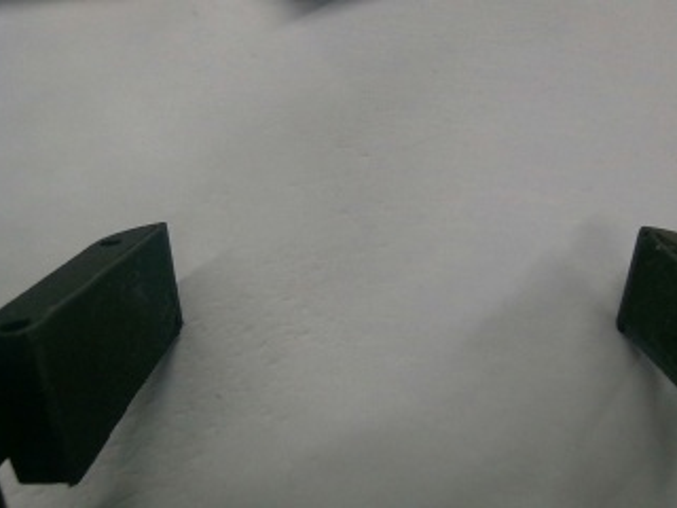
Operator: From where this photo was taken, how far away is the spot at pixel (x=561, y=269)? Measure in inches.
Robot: Approximately 4.0 inches.
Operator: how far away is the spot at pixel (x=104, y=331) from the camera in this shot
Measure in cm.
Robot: Approximately 6.9 centimeters.
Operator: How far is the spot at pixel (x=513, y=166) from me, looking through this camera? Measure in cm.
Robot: Approximately 11.3 centimeters.
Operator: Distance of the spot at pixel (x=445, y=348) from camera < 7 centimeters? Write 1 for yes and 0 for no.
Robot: 0
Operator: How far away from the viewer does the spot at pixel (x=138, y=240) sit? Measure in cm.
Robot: Approximately 7.9 centimeters.
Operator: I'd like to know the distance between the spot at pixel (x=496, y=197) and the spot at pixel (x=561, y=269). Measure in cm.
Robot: Approximately 2.3 centimeters.
